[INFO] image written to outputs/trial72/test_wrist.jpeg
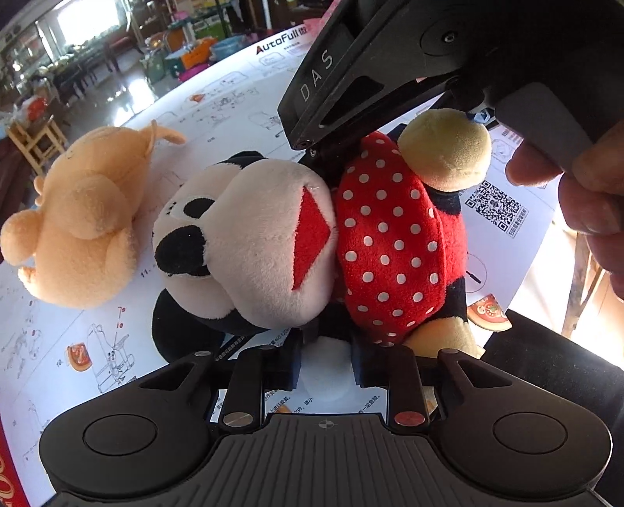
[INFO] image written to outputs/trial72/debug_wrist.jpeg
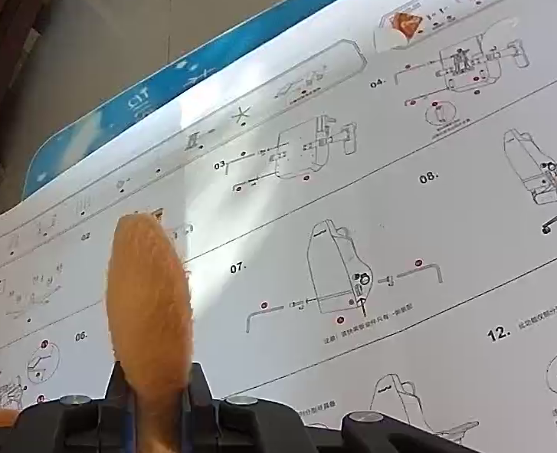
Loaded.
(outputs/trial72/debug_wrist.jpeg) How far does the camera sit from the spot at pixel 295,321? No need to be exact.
0.33 m.
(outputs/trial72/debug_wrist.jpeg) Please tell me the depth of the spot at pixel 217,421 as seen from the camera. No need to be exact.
0.10 m.
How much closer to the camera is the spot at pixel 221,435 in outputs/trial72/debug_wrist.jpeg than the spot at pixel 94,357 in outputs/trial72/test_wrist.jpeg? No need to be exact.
0.07 m.
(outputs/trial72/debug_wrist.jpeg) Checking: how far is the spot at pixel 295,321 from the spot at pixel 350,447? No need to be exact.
0.24 m.
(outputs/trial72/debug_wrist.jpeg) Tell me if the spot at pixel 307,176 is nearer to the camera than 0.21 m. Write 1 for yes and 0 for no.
0
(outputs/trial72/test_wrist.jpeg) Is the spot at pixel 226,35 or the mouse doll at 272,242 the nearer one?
The mouse doll at 272,242.
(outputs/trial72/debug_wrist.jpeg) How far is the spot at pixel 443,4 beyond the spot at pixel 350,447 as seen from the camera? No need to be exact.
0.33 m.
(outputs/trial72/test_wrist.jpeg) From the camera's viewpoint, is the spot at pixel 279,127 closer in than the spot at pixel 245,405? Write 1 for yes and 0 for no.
0
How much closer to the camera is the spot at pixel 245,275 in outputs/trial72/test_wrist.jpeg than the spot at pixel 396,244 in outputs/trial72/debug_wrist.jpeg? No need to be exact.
0.23 m.
